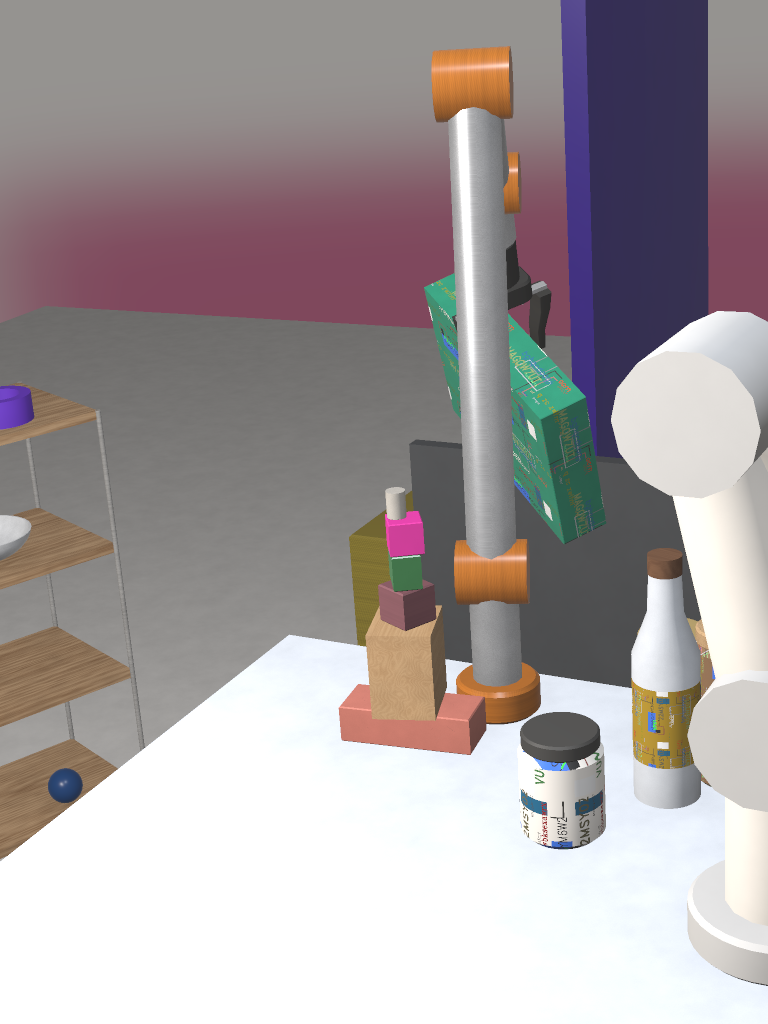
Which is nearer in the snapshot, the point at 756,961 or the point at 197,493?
the point at 756,961

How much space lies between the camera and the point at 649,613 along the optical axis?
4.758 ft

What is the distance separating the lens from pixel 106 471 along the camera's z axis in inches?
120.39

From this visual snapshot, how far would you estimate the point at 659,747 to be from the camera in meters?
1.47

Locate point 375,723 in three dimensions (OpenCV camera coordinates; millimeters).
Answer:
(-8, 205, 1630)

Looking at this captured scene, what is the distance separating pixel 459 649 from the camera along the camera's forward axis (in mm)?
2220

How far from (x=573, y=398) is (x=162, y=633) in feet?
7.72

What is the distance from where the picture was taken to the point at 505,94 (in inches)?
59.25

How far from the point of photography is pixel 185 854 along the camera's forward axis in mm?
1473

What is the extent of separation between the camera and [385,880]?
1413 millimetres

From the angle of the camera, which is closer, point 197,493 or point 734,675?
point 734,675

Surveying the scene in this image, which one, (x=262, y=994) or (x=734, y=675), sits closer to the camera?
(x=734, y=675)

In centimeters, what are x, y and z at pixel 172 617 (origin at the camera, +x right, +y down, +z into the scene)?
(-51.7, 25.8, 411.3)

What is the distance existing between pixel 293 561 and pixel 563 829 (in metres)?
3.01

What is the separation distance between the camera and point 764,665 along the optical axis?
3.890 feet

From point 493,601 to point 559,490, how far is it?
0.31 m

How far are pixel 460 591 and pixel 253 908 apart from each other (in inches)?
15.35
